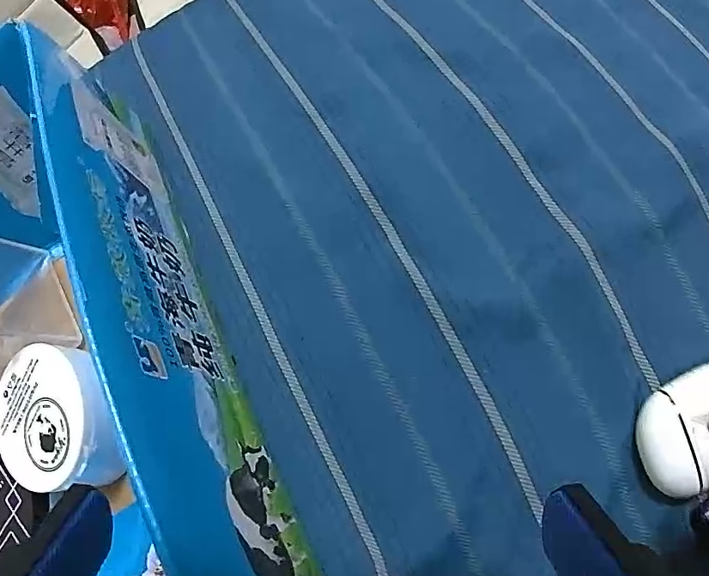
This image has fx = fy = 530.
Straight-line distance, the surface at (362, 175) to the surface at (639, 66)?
Best guess: 157 millimeters.
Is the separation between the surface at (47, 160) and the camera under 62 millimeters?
no
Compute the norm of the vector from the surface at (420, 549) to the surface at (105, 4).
It's about 1098 millimeters.
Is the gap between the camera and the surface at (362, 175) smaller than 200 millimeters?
no
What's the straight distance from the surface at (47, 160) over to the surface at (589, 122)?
Around 225 millimeters, point to point.
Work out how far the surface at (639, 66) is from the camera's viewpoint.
It's about 226 millimeters away.
